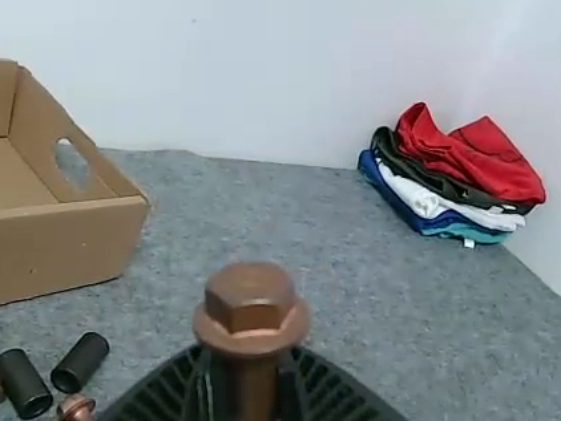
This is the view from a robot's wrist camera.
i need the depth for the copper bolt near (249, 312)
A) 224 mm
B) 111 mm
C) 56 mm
B) 111 mm
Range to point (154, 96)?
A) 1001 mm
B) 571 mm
B) 571 mm
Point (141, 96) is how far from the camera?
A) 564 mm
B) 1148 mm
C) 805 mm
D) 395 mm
A) 564 mm
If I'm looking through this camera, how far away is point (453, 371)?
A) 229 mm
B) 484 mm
B) 484 mm
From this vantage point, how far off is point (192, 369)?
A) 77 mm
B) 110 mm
B) 110 mm
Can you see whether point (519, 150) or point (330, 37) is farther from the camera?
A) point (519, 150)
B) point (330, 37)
A) point (519, 150)
